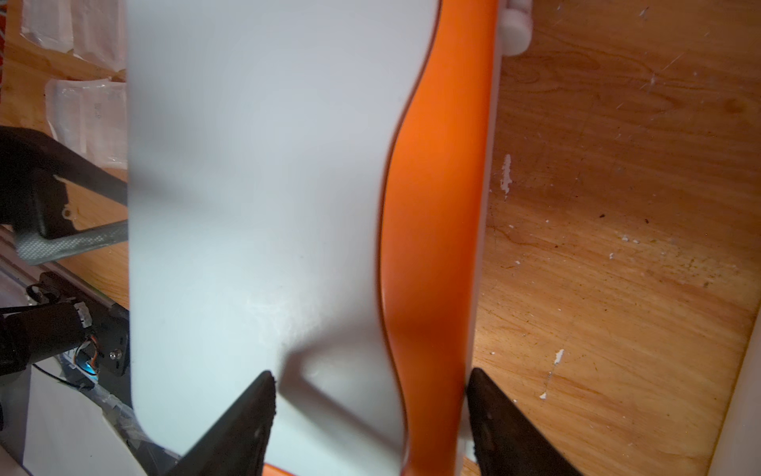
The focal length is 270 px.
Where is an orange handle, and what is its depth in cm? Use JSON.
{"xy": [428, 246], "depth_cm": 7.5}
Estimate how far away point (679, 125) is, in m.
0.180
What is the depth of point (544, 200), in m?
0.206
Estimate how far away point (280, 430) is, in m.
0.103
